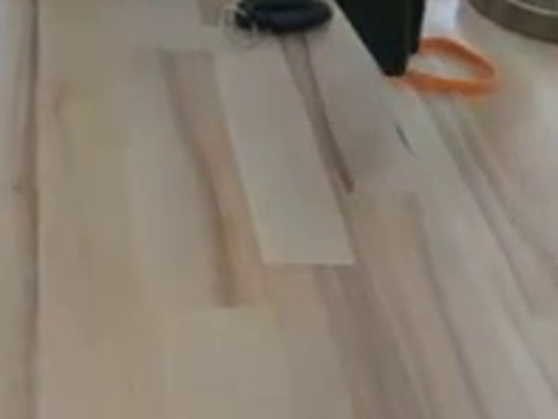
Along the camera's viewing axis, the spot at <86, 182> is 0.414 meters out.
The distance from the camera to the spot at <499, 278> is 0.410 meters.
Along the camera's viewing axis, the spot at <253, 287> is 0.378 meters out.
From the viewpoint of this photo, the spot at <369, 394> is 0.341 meters away.
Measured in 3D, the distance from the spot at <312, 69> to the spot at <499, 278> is 0.179 meters.
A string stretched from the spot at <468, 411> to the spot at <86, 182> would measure 0.195 meters.
